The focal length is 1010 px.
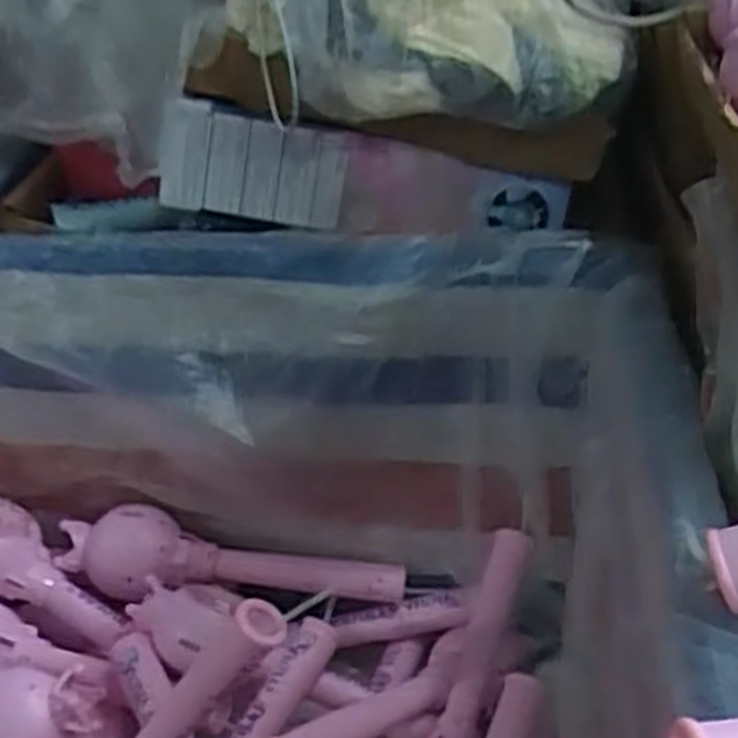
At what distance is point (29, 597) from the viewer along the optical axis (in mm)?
895

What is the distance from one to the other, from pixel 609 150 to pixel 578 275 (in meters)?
0.10

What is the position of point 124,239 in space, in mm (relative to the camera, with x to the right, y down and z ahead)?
(-198, -104, 824)

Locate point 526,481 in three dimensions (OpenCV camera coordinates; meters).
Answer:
(0.137, 0.098, 0.869)

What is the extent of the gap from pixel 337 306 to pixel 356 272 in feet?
0.11

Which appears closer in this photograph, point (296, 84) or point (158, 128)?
point (296, 84)

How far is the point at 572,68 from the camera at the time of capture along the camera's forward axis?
2.303ft

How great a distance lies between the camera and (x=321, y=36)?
0.72 metres

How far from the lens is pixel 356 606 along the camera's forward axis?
92.7cm

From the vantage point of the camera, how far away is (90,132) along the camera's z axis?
775 mm

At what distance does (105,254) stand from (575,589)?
47.1cm

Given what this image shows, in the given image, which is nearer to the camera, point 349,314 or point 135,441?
point 349,314

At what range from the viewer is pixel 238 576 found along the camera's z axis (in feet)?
3.00

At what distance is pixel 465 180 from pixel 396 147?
6.4 cm

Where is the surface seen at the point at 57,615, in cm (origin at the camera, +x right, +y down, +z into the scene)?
(-27.4, 21.7, 88.8)

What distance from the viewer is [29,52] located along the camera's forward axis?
2.707 ft

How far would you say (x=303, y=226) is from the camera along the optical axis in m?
0.83

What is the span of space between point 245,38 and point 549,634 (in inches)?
22.64

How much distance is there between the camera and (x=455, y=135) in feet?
2.53

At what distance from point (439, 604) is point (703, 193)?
0.51 meters

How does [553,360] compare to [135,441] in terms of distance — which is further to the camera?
[135,441]
